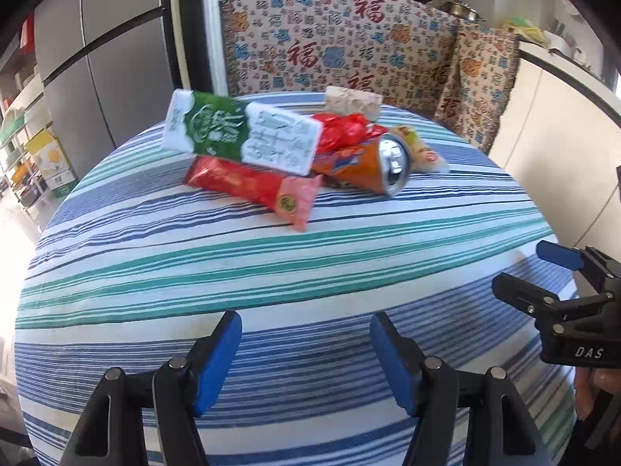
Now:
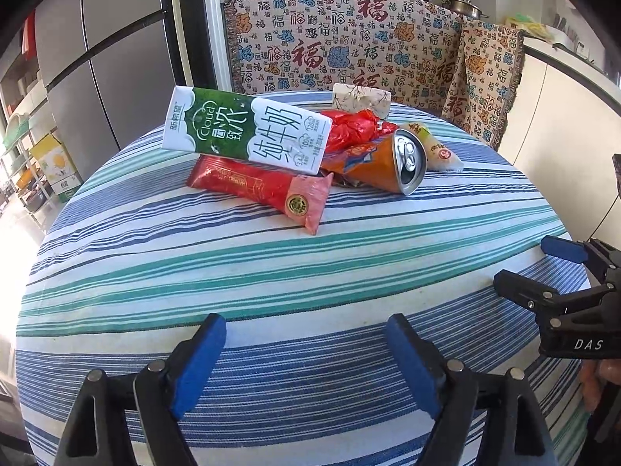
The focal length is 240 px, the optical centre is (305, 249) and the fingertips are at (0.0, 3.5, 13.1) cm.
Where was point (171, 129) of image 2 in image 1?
[171, 131]
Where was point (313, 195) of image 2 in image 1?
[302, 195]
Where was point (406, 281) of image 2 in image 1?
[388, 276]
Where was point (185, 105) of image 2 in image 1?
[184, 108]
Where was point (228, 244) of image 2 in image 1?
[221, 240]
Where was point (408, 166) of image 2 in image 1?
[394, 168]
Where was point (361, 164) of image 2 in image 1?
[349, 166]
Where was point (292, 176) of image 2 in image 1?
[283, 177]
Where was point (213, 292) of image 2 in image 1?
[207, 284]
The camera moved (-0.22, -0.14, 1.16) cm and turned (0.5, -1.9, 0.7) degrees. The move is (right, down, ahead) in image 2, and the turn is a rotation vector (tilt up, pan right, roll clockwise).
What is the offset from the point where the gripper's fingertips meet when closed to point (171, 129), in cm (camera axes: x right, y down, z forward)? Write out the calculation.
Match in image 1: (171, 131)
Lens distortion: too large to triangulate
Depth ≈ 12.8 cm
Right of the camera ≈ -8.9 cm
Down from the camera ≈ -8.0 cm
From the fingertips = (right, down, depth) − fingertips = (-8.9, -8.0, 12.8) − (0.0, 3.5, 13.1) = (-8.9, -11.5, -0.3) cm
Between the fingers? no
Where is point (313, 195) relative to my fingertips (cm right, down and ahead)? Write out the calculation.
Match in image 1: (302, 195)
Lens distortion: small
Without the rotation = (302, 195) rotated by (-0.5, 1.9, -0.7) degrees = (309, 197)
Shift in x = 309 − 313 = -4 px, too small to triangulate
Depth ≈ 14.8 cm
Right of the camera = (x − centre x) × depth / focal length = (313 − 305) × 14.8 / 240 = 0.5 cm
Down from the camera = (y − centre y) × depth / focal length = (195 − 249) × 14.8 / 240 = -3.3 cm
From the fingertips = (right, down, depth) − fingertips = (0.5, -3.3, 14.8) − (0.0, 3.5, 13.1) = (0.5, -6.8, 1.7) cm
Between the fingers? no
